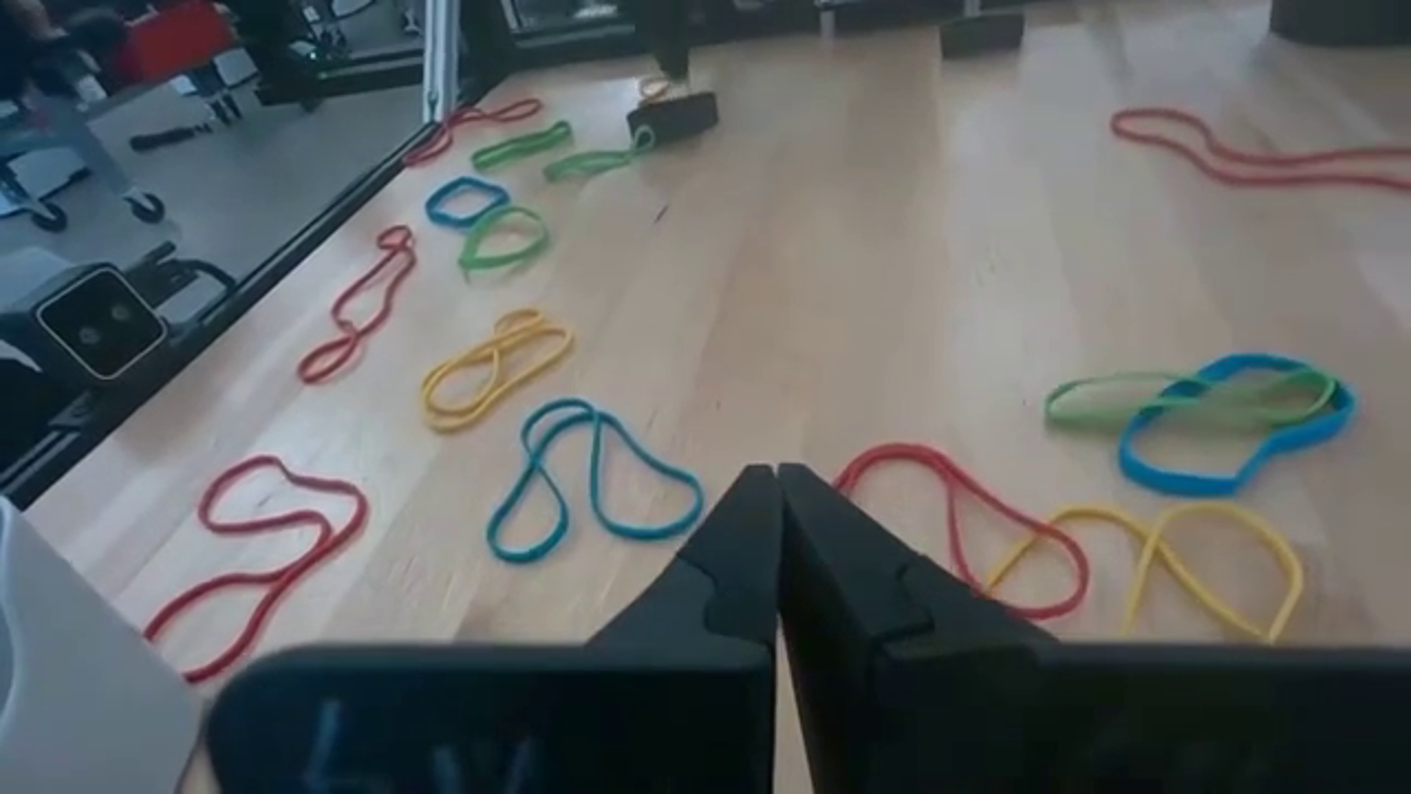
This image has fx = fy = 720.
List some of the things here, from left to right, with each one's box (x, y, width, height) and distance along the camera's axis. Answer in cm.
red rubber band: [298, 225, 119, 159], 34.6 cm
red rubber band: [403, 97, 142, 71], 55.2 cm
yellow rubber band: [421, 309, 152, 123], 33.1 cm
green rubber band: [459, 205, 92, 71], 38.6 cm
green rubber band: [470, 121, 103, 51], 49.7 cm
blue rubber band: [487, 397, 219, 168], 27.9 cm
green rubber band: [545, 126, 110, 57], 46.4 cm
red rubber band: [833, 443, 258, 177], 22.2 cm
green rubber band: [1043, 368, 295, 62], 22.2 cm
red rubber band: [1111, 108, 300, 84], 36.6 cm

